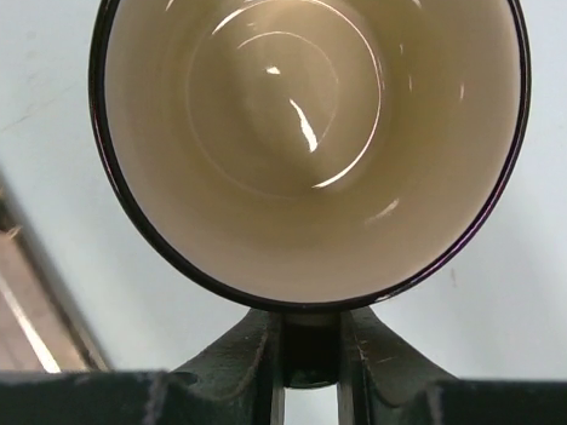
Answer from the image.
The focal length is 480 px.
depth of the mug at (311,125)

144 millimetres

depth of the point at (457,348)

301 millimetres

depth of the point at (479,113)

111 millimetres

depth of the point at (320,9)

137 millimetres

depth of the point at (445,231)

107 millimetres

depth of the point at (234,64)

137 millimetres

